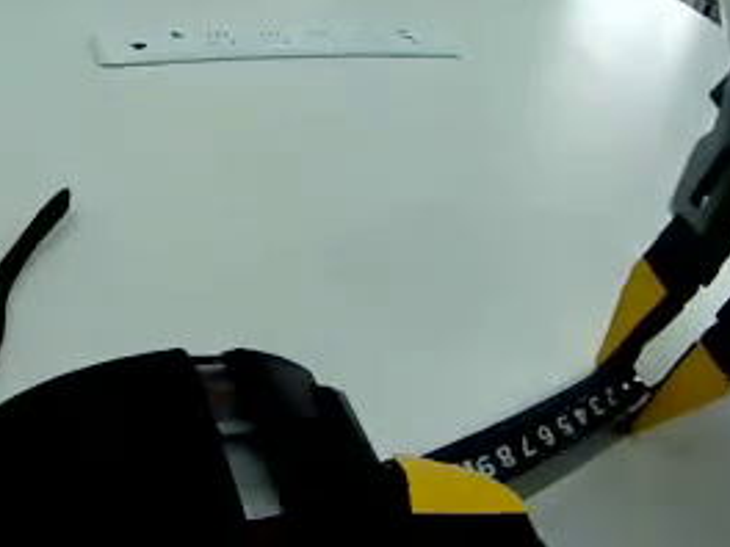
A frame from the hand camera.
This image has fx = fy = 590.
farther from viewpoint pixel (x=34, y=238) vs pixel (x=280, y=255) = pixel (x=280, y=255)
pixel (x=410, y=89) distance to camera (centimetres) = 39
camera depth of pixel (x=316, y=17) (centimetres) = 46
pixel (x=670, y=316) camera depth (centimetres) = 21
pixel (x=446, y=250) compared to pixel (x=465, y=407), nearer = pixel (x=465, y=407)
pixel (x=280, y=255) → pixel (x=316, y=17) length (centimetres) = 30
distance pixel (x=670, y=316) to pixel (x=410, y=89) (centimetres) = 25
